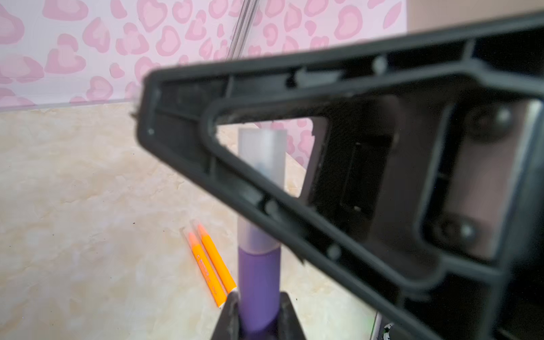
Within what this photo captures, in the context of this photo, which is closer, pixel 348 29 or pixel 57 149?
pixel 57 149

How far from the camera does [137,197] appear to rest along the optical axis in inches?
15.04

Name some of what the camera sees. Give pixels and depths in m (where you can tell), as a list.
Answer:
- counter [46,219]: 0.293 m
- clear cap [261,156]

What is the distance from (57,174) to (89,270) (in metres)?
0.171

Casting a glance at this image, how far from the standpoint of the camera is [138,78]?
1.893ft

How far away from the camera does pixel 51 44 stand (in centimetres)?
40.6

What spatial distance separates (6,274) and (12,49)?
36.8 centimetres

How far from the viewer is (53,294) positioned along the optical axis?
0.805 ft

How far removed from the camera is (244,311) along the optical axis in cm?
7.3

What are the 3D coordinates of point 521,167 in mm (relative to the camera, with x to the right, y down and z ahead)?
(46, 0, 46)

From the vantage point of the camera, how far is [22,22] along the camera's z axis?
0.361 m

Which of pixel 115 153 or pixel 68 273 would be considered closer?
pixel 68 273

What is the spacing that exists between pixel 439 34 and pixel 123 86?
0.681 meters

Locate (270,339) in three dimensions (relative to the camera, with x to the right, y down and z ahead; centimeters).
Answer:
(-0.1, 5.0, 7.0)

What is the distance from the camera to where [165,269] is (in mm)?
323

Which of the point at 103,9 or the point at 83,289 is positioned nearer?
the point at 83,289

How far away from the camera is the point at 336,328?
38.7cm

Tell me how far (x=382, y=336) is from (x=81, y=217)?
0.528m
